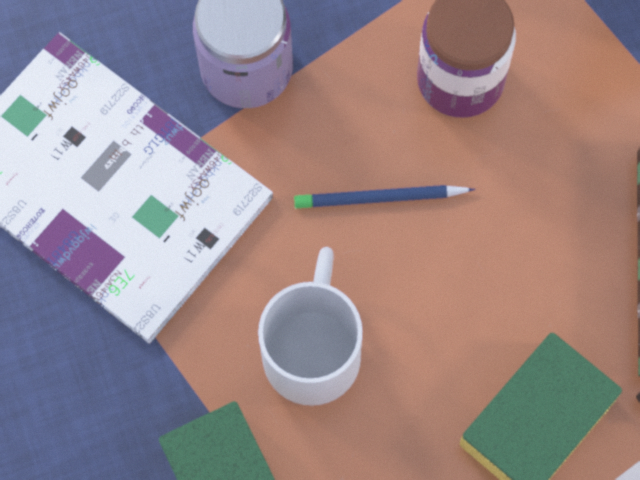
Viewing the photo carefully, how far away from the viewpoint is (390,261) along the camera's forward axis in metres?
1.297

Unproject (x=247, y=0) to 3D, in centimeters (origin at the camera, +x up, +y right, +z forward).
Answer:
(17.9, -5.4, 125.8)

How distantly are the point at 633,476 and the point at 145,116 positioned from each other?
81.4cm

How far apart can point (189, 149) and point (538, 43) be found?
29.3 centimetres

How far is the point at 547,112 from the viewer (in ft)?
4.376

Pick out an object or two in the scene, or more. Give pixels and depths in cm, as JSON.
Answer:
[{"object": "sponge", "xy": [540, 413], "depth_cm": 122.5}, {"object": "jar", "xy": [465, 55], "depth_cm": 123.4}]

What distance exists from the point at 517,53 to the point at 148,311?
360 millimetres

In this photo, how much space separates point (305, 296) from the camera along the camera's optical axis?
1237 millimetres

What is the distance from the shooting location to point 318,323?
1.279 meters

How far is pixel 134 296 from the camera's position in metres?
1.277

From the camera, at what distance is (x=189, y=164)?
4.293 ft

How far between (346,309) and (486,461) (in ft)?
0.493

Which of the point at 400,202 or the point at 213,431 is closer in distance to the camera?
the point at 213,431

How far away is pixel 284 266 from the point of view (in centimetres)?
129.7

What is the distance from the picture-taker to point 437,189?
4.278 feet

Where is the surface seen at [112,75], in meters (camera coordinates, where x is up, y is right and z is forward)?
(0.130, -0.164, 1.332)
